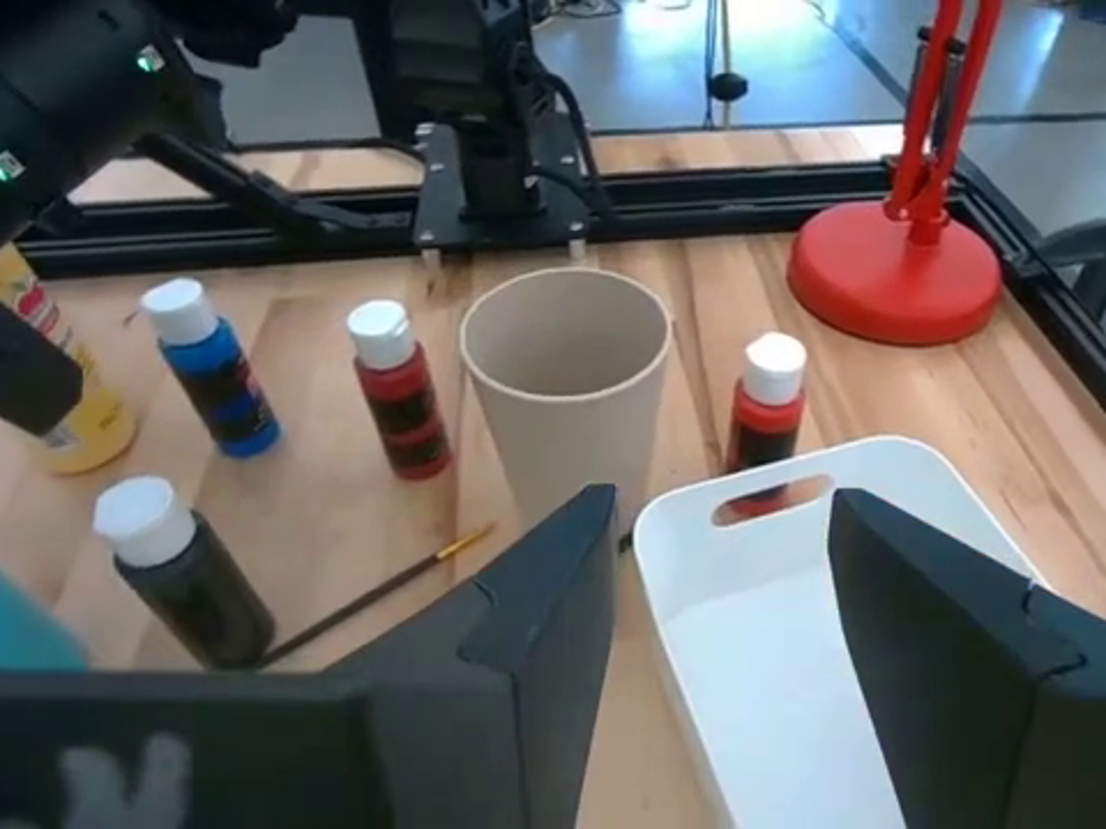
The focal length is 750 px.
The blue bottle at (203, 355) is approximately 3.3 cm in width.
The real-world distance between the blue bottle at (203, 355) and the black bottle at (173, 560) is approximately 13.3 cm.
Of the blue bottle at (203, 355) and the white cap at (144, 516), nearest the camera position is the white cap.
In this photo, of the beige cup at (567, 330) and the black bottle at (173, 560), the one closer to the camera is the black bottle.
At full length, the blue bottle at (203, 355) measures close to 10.1 cm.
